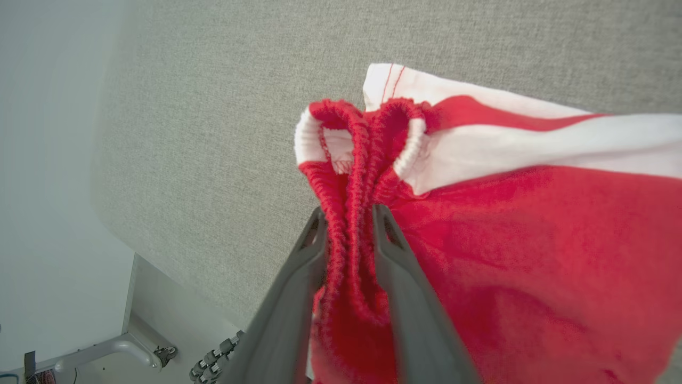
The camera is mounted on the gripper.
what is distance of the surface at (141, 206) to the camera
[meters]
It's roughly 0.30 m from the lens.
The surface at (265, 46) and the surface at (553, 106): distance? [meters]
0.20 m or so.
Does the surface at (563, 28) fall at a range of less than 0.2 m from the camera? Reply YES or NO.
YES
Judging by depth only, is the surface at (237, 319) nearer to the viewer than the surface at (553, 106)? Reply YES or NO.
NO
